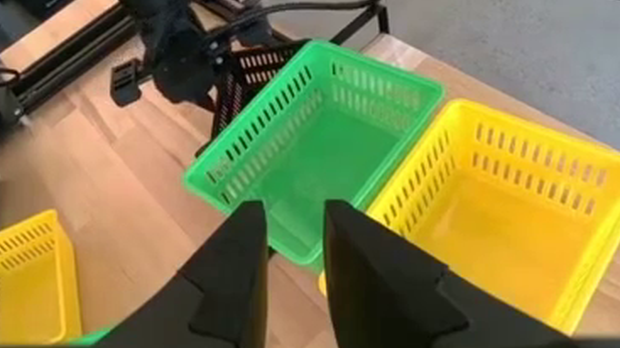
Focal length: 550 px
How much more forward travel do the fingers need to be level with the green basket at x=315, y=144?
About 30.2 cm
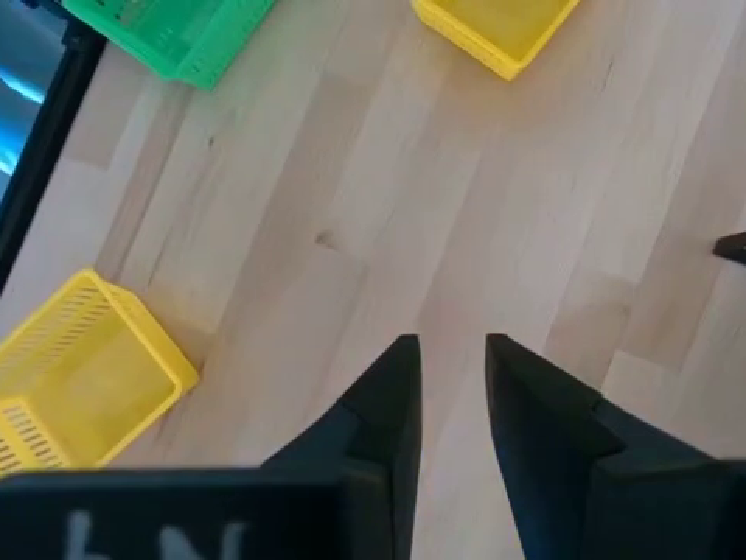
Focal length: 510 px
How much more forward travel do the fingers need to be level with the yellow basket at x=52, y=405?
About 23.7 cm
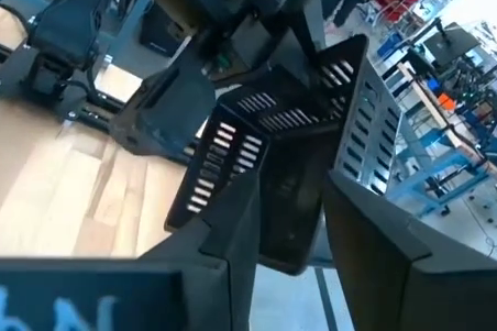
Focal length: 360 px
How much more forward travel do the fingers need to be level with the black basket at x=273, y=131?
About 16.4 cm
